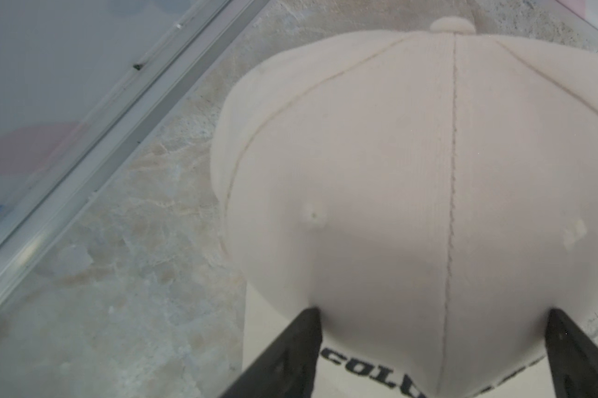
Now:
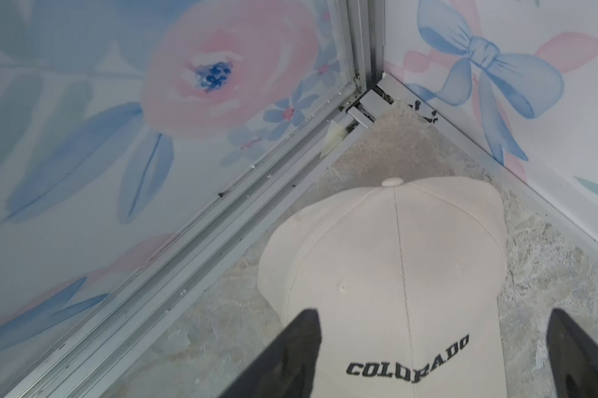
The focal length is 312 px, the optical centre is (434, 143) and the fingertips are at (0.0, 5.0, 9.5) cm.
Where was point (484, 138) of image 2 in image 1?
out of view
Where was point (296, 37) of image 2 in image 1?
out of view
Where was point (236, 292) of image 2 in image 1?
[153, 187]
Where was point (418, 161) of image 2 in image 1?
out of view
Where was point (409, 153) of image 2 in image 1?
out of view
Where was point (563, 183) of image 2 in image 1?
out of view
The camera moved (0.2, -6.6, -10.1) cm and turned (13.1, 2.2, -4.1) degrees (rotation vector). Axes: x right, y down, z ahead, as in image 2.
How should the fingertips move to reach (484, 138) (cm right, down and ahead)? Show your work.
Same point in image 1: out of view, so can't triangulate
Depth ≈ 34.3 cm
Right of the camera = (x - centre x) * depth / focal length = (484 - 434) * 34.3 / 312 = 5.5 cm
Down from the camera = (y - centre y) * depth / focal length = (138 - 143) * 34.3 / 312 = -0.5 cm
From the fingertips = (right, down, depth) - fingertips = (5.5, -0.5, 34.3) - (0.0, 5.0, 9.5) = (5.5, -5.5, 24.8) cm
Between the fingers? no
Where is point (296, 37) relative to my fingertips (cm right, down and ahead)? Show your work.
Same point in image 1: out of view, so can't triangulate
Depth ≈ 27.8 cm
Right of the camera ≈ -12.3 cm
Down from the camera ≈ -8.9 cm
From the fingertips = (right, down, depth) - fingertips = (-12.3, -8.9, 27.8) - (0.0, 5.0, 9.5) = (-12.3, -13.9, 18.3) cm
Between the fingers? no
